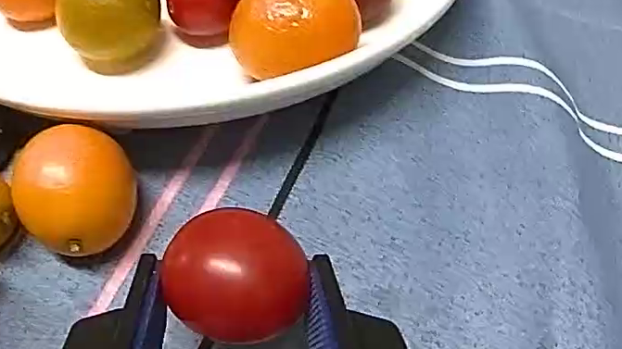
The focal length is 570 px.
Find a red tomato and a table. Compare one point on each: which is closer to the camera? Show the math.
Red tomato: at (236, 276), depth: about 10.7 cm
Table: at (602, 239), depth: about 15.4 cm
Depths: 10.7 < 15.4
Closer: red tomato
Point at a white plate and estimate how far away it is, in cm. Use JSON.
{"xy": [426, 17], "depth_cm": 17.6}
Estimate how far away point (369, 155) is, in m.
0.187
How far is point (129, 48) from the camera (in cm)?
19.8
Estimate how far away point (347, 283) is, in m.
0.156
